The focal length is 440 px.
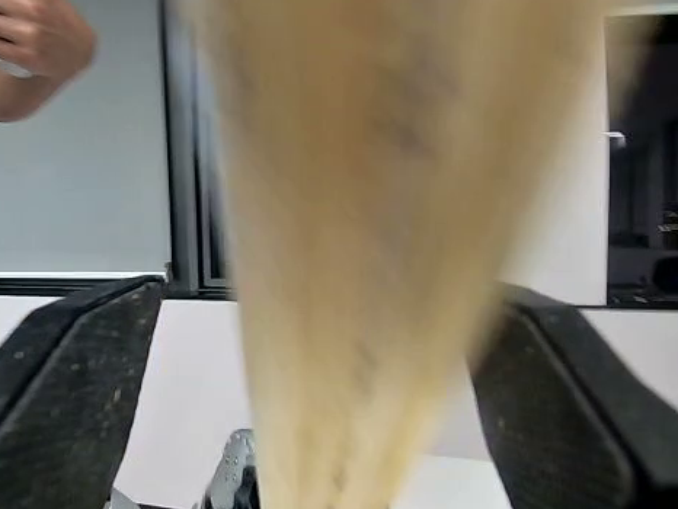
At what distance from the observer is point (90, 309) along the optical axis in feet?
0.235

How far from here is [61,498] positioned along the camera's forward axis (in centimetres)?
6.2

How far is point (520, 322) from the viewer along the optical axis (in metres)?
0.074

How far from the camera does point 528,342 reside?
0.071 m

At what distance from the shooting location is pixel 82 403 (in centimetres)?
6.7

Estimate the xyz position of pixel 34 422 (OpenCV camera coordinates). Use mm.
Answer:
(-41, 22, 57)

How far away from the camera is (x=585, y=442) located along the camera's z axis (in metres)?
0.059

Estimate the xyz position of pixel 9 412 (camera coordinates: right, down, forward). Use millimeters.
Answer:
(-41, 20, 53)

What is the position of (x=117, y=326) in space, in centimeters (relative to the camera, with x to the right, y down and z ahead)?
(-4.0, 1.3, 7.8)

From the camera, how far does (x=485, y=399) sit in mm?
86

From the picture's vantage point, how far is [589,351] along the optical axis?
0.067 meters

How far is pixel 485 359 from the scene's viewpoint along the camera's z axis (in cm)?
8.4

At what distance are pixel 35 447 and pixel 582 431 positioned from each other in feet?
0.238
